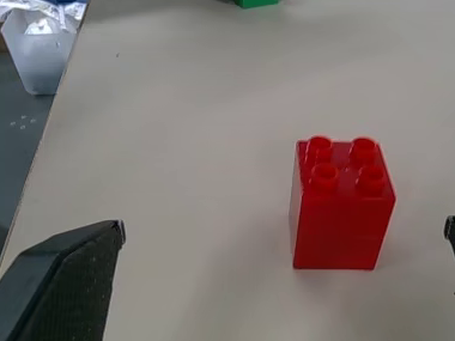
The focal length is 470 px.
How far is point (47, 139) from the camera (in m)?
0.229
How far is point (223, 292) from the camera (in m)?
0.170
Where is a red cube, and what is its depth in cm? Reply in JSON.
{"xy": [340, 202], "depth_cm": 15.3}
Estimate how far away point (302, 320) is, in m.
0.163
